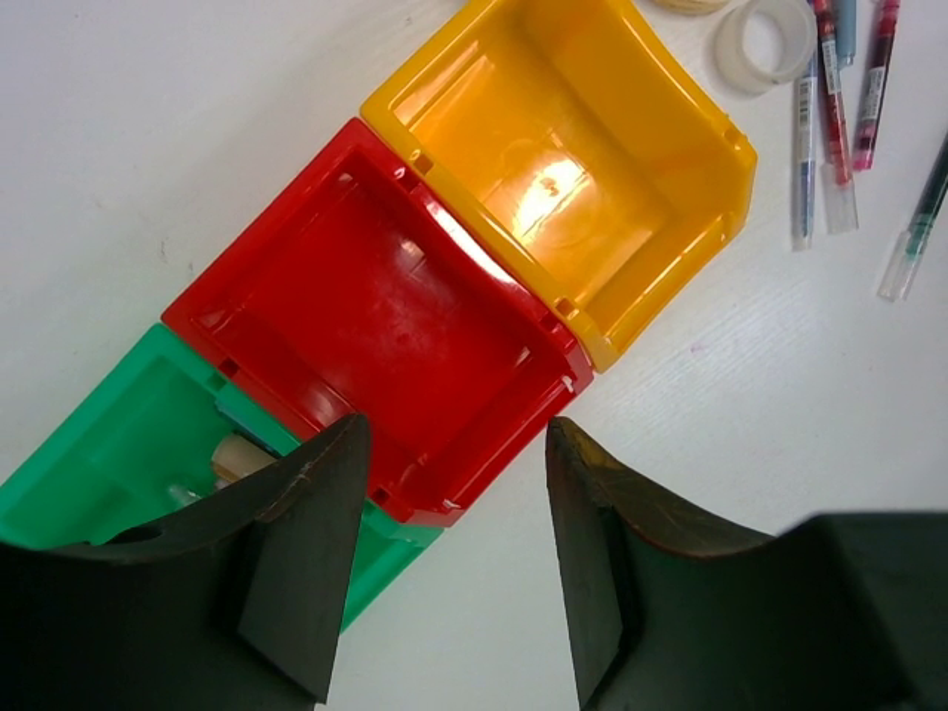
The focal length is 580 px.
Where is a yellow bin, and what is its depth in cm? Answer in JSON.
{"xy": [544, 114], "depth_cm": 31.9}
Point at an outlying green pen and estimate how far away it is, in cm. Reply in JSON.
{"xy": [913, 240], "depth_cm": 36.8}
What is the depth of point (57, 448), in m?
0.242
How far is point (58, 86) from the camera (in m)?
0.285
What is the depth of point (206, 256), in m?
0.310
